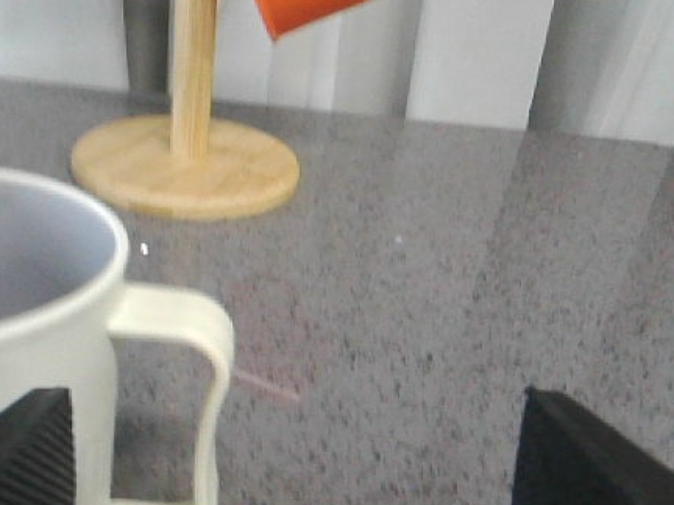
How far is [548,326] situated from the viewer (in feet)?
1.16

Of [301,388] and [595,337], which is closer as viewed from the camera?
[301,388]

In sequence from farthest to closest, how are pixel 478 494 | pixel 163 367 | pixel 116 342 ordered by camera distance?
pixel 163 367 > pixel 478 494 > pixel 116 342

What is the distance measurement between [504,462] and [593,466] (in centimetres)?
18.4

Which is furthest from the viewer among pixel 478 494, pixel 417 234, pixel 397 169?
pixel 397 169

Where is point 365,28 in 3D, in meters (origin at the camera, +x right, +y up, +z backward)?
(0.021, 0.165, -0.572)

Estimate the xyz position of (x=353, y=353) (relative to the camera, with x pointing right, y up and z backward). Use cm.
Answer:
(0.7, -4.1, -31.2)

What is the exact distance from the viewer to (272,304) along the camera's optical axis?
335mm

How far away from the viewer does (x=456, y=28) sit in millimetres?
561

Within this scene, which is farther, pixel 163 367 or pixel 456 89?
pixel 456 89

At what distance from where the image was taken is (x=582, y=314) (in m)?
0.37

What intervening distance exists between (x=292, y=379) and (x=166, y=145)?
20.9 cm

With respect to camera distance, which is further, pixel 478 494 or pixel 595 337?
pixel 595 337

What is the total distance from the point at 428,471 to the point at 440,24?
15.16 inches

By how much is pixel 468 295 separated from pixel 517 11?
0.898 feet

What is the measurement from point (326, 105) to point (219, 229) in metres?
0.23

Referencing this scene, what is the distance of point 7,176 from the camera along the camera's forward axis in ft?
0.64

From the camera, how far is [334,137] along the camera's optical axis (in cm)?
53.2

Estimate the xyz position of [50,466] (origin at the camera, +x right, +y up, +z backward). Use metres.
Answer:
(-0.038, -0.029, -0.101)

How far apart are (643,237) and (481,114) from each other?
0.596 ft

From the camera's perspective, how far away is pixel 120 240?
0.559ft

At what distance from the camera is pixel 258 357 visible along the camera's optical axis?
300mm

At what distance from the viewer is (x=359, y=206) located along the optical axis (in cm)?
43.7
